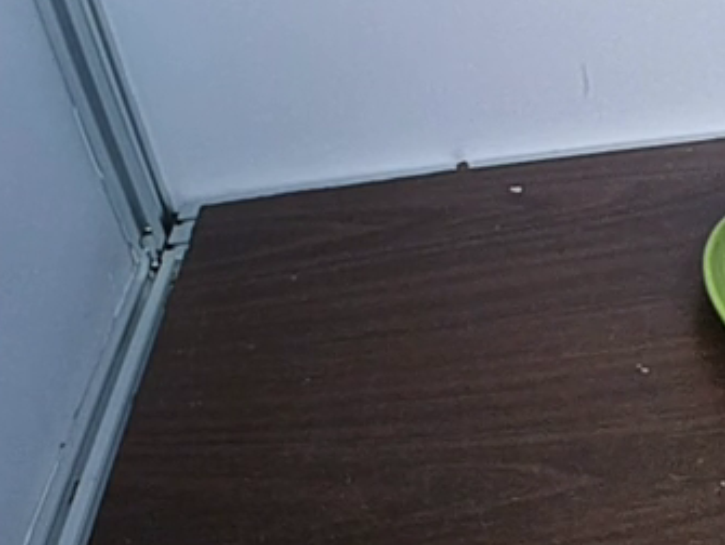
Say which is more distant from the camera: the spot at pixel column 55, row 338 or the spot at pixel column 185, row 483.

The farther one is the spot at pixel column 55, row 338.

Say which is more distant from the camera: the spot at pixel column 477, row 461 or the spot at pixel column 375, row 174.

The farther one is the spot at pixel column 375, row 174.

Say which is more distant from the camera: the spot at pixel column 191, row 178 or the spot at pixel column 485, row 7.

The farther one is the spot at pixel column 191, row 178.

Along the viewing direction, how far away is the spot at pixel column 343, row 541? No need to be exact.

Estimated at 26 centimeters.

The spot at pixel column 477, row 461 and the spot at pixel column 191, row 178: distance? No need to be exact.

Close to 30 centimeters.

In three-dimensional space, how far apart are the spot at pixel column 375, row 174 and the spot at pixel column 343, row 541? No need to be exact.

It comes to 28 centimeters.

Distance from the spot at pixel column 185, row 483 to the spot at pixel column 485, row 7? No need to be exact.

Close to 32 centimeters.

